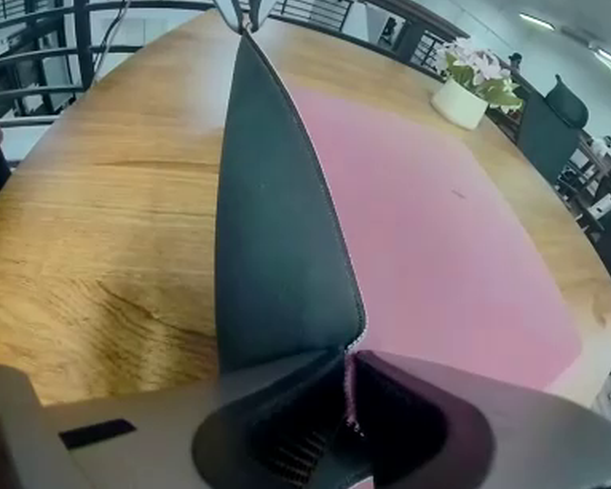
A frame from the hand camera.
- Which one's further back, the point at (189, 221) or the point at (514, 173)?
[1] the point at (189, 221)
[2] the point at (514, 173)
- 2
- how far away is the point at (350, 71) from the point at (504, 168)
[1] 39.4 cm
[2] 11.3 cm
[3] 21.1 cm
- 1
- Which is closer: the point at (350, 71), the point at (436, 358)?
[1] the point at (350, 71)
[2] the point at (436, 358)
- 2
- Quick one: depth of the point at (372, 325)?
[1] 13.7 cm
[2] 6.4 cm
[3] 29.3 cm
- 1
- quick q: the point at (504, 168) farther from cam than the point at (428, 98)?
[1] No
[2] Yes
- 1
